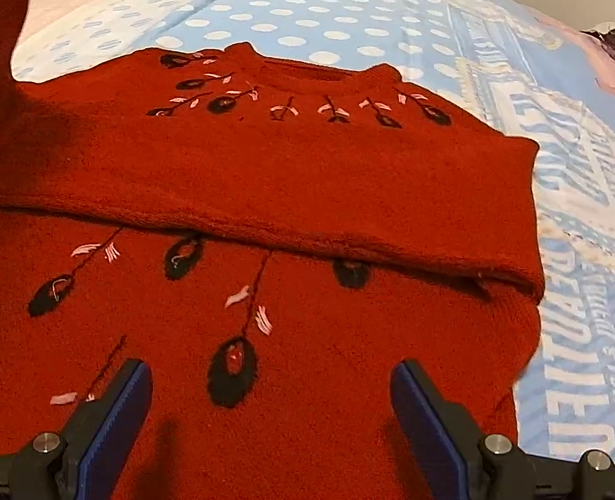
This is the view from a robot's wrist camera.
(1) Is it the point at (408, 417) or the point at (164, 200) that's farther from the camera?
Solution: the point at (164, 200)
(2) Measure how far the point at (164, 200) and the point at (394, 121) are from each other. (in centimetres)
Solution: around 18.4 cm
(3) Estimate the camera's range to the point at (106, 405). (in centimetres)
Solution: around 7.8 cm
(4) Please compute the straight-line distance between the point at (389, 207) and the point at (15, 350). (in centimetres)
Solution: around 20.1 cm
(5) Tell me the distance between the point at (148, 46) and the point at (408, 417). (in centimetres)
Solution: around 42.9 cm
